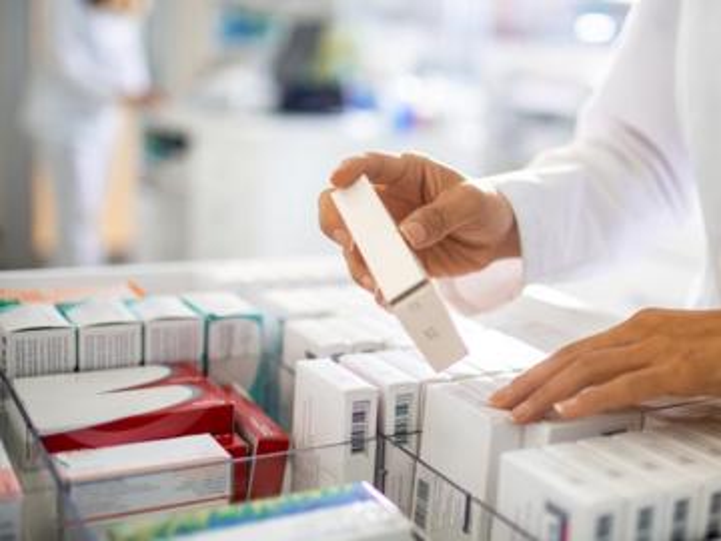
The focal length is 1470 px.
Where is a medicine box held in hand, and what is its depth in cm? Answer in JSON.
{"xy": [399, 275], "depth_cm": 92.1}
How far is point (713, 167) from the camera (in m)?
1.161
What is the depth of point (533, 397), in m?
0.919
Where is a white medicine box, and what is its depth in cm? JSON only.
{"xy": [105, 333], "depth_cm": 105.7}
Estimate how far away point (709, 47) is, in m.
1.150
